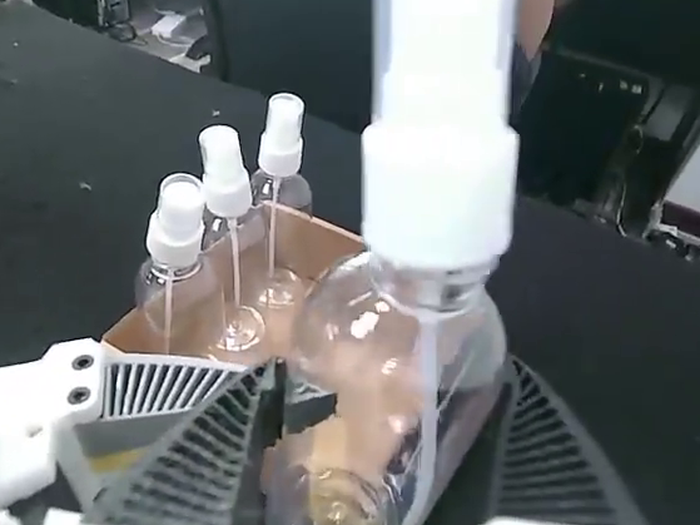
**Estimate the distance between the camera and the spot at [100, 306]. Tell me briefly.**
Somewhere near 34.8 centimetres.

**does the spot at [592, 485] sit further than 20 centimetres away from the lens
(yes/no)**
no

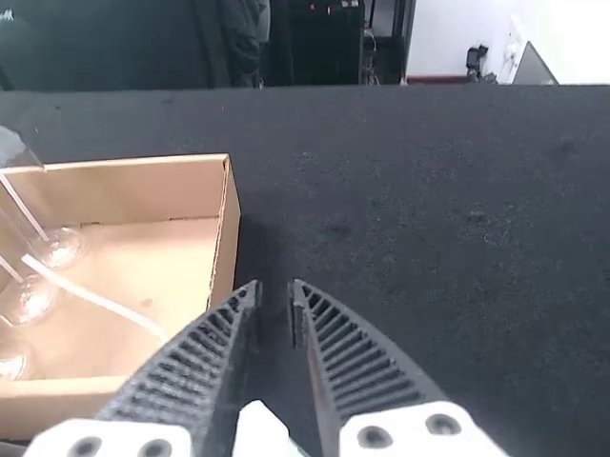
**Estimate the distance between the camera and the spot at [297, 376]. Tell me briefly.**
Somewhere near 21.2 centimetres.

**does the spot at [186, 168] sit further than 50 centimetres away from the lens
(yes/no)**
no

